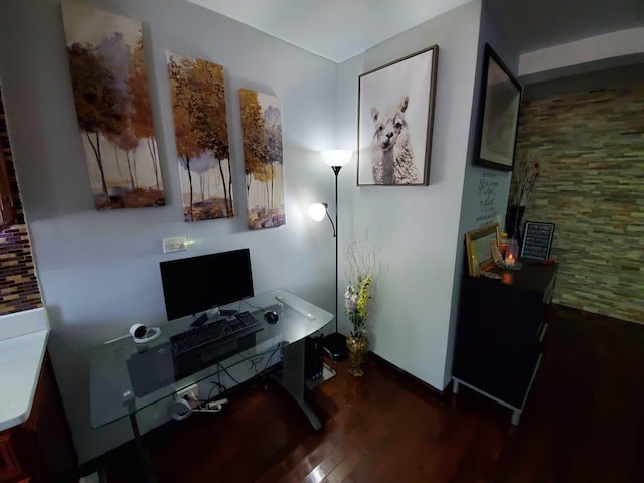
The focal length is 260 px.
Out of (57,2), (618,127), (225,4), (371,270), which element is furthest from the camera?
(618,127)

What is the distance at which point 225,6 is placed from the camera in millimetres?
1459

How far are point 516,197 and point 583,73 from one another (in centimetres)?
131

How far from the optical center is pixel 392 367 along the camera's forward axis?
2174mm

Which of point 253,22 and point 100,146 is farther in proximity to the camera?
point 253,22

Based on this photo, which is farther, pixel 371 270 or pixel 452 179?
pixel 371 270

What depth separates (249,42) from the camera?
5.48ft

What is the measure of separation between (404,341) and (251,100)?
208cm

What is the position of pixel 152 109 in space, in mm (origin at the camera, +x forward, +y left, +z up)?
(1379, 898, 701)

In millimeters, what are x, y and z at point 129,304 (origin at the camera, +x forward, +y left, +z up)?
(1439, 1065, -348)

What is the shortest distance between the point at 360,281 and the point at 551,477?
1.50 meters

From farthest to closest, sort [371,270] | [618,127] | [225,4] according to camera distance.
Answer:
[618,127] → [371,270] → [225,4]

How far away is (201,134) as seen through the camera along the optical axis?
1.53 meters

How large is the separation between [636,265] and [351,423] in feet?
11.2

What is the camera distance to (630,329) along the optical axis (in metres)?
2.73

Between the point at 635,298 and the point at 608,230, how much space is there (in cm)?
76

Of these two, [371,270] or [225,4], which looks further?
[371,270]

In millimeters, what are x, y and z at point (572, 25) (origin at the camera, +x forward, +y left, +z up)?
(1694, -1627, 1404)

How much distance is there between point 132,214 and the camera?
1.39 m

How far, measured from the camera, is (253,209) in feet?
5.91

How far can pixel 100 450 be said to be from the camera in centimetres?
143

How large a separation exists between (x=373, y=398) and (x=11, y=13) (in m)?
2.76

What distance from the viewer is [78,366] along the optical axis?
1.33m
